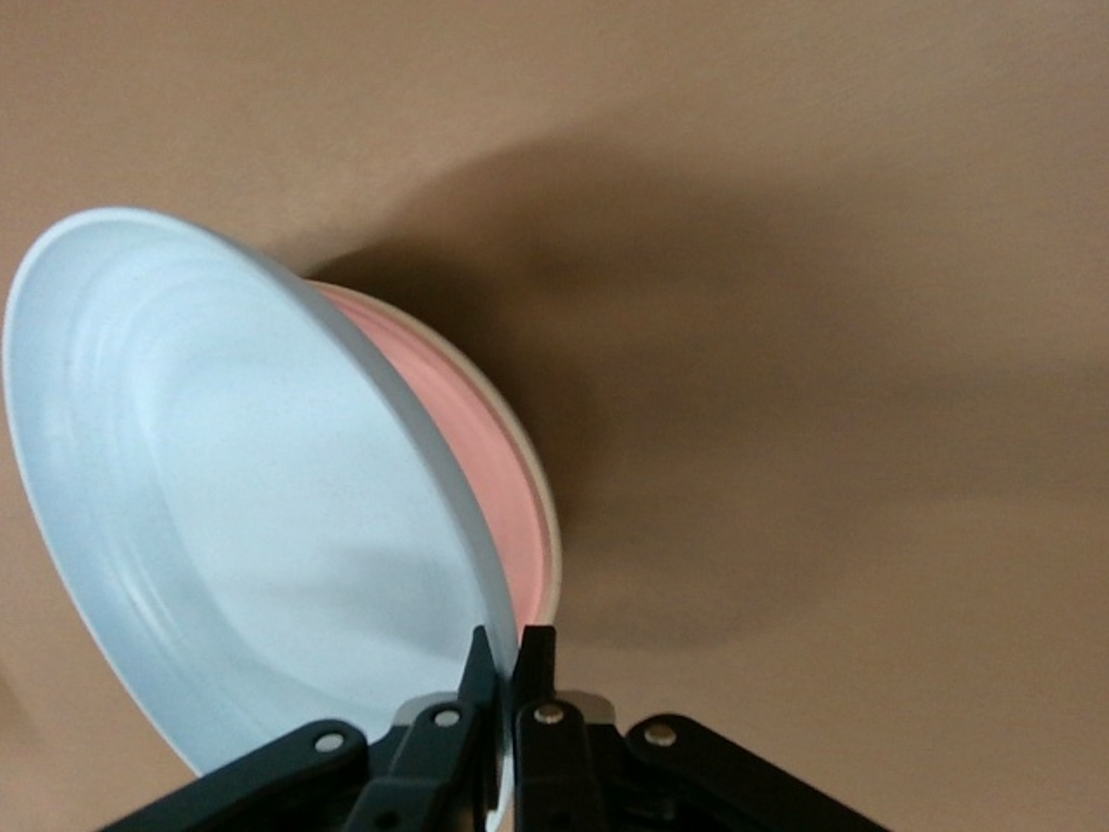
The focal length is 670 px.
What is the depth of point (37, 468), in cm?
21.5
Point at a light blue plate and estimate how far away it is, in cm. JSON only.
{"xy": [227, 505], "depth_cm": 21.6}
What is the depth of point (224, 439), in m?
0.207
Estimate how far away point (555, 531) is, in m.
0.238
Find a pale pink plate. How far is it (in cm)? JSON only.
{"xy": [486, 453], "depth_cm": 22.8}
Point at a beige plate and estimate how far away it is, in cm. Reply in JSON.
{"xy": [541, 505], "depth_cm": 23.2}
